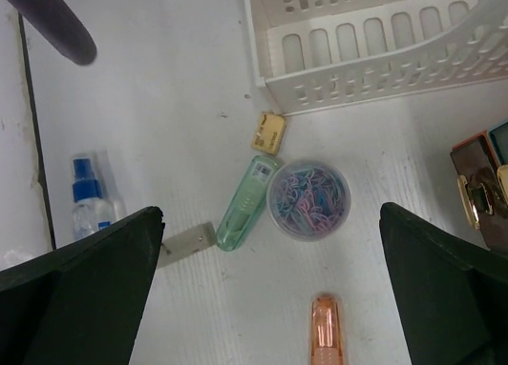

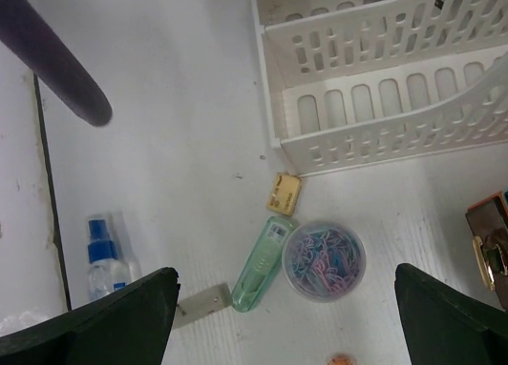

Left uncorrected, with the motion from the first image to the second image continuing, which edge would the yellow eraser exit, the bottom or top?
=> bottom
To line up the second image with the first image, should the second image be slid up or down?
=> up
